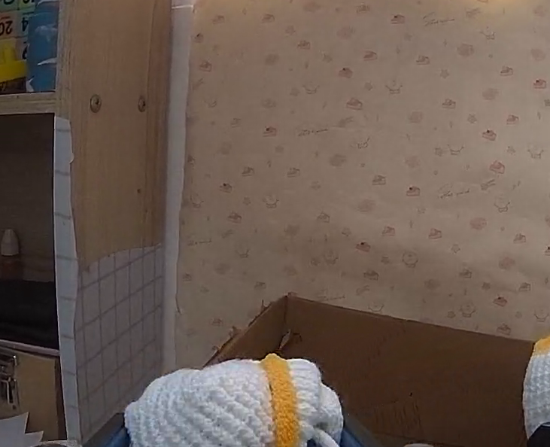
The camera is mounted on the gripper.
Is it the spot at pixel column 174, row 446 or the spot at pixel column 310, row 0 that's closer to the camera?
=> The spot at pixel column 174, row 446.
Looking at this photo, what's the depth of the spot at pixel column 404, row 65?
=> 37.3 cm.
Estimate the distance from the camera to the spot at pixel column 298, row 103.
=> 39.2 cm.
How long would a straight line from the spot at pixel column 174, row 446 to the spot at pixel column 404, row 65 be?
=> 32.6 cm.
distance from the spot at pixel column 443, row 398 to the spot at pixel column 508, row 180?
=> 16.6 cm.
